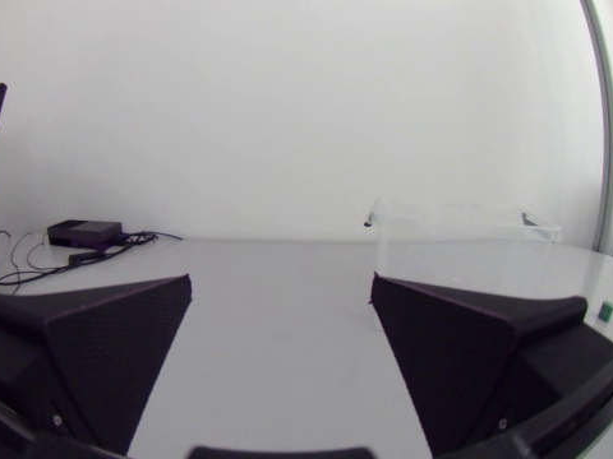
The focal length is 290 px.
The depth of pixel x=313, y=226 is 81.1 centimetres.
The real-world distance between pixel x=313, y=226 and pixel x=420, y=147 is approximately 38.6 centimetres.
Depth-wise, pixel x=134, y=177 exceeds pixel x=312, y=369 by 42.1 centimetres.
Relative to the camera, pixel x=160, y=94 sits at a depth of 68.6 centimetres.
